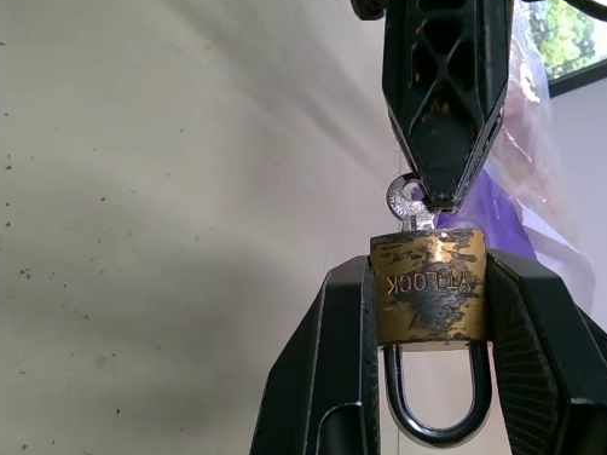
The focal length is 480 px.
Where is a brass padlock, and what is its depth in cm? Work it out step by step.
Pixel: (428, 271)
Opposite edges: (427, 230), (431, 340)
Size in pixels = √((431 − 427)² + (340 − 230)²) = 110 px
Real size ≈ 2.2 cm
Distance = focal length × real size / size in pixels = 480 × 2.2 / 110 = 9.6 cm
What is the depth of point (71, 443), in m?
0.136
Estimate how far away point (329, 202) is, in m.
0.286
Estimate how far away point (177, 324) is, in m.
0.175
